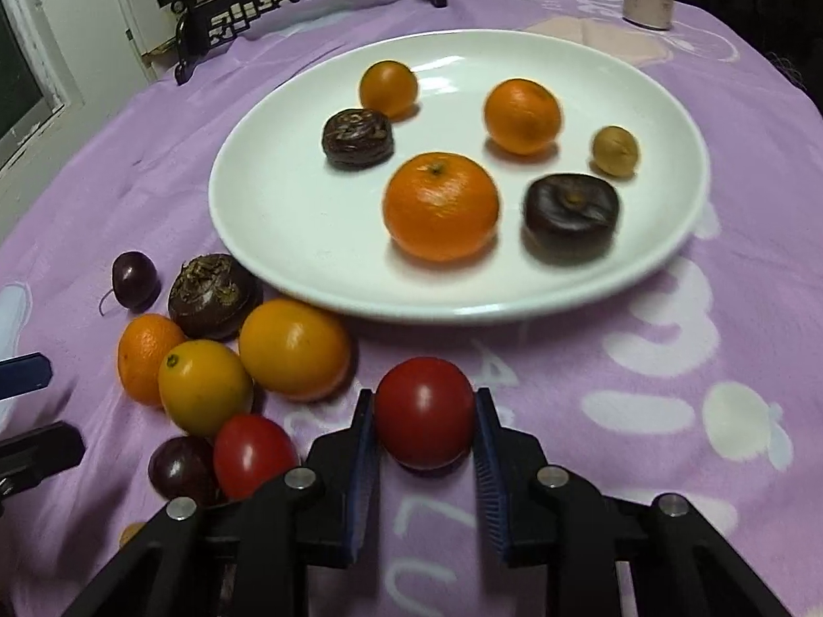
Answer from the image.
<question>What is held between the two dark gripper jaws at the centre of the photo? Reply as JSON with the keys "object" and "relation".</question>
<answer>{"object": "round red fruit", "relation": "between the gripper jaws"}</answer>
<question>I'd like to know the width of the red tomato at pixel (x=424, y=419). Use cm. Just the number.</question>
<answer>2.8</answer>
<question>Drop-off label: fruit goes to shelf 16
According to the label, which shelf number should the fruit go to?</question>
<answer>The fruit should go to shelf 16.</answer>
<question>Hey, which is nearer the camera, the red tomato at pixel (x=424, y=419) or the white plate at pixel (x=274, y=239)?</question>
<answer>red tomato</answer>
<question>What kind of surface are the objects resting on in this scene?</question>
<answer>They are resting on a table covered with a purple cloth that has pale printed shapes.</answer>
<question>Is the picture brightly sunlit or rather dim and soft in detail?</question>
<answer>Rather dim and soft.</answer>
